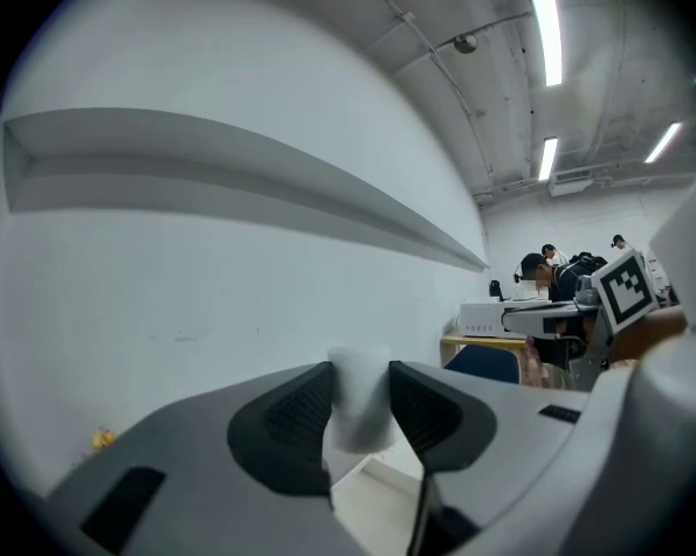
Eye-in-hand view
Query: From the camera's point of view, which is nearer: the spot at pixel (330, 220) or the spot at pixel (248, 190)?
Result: The spot at pixel (248, 190)
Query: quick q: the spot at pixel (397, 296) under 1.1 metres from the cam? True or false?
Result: True
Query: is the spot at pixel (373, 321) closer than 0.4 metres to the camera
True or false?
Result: False
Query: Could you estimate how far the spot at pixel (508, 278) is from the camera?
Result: About 3.105 metres
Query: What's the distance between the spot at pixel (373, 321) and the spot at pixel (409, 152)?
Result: About 0.944 metres
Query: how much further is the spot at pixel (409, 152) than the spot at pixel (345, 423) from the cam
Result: About 0.759 metres
